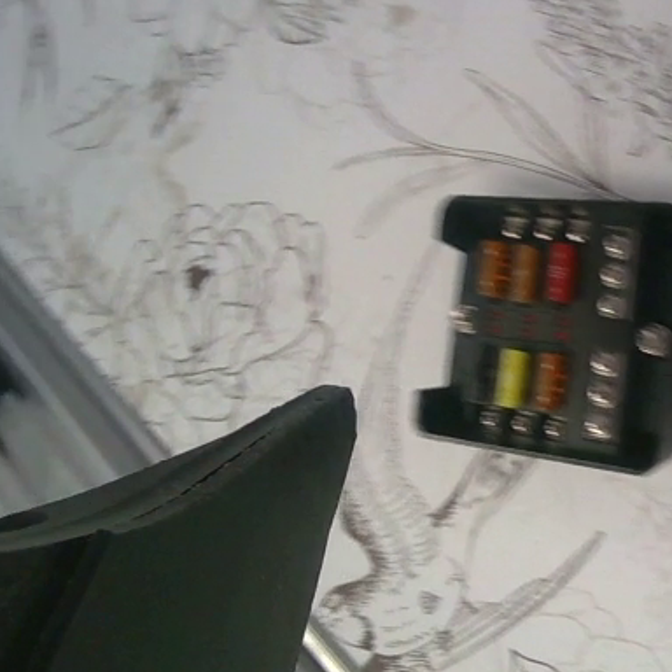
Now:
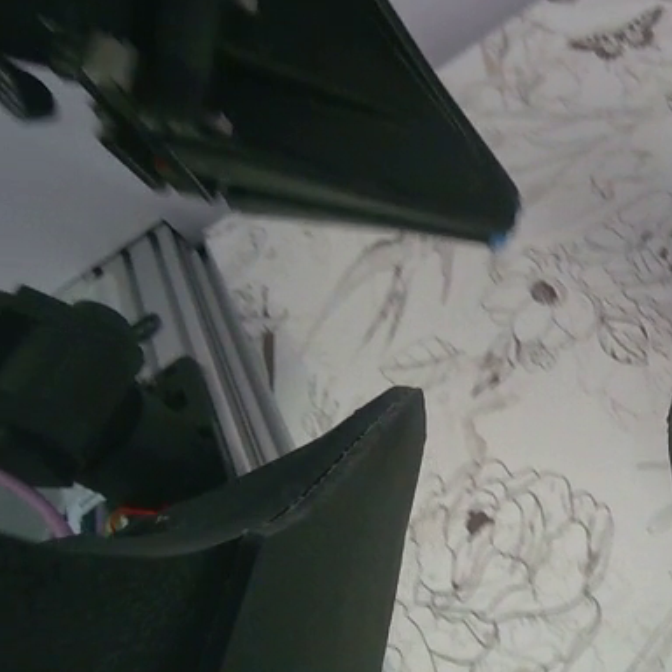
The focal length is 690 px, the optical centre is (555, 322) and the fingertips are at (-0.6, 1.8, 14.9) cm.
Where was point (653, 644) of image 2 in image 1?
[383, 352]
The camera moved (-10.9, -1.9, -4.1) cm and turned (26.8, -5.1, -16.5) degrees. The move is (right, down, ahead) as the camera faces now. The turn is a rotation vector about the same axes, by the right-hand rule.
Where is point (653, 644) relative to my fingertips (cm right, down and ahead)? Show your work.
Match in image 1: (383, 352)
Lens distortion: small
Without the rotation = (383, 352) rotated by (-26.8, 5.1, 16.5) degrees = (379, 649)
Shift in x = 379 - 653 = -274 px
Pixels from centre = 379 - 555 = -176 px
Depth = (focal length · move right - pixels from centre · move ahead) / shift = (690 · (-10.9) - (-176) · (-4.1)) / (-274) = (-7521 - 721.6) / (-274) = -8242.6 / (-274) = 30.1 cm
Right of the camera ≈ 4.3 cm
Down from the camera ≈ 14.2 cm
Offset = (right, down, depth) - fingertips = (4.3, 14.2, 30.1) - (-0.6, 1.8, 14.9) = (4.9, 12.4, 15.2) cm
Between the fingers? no
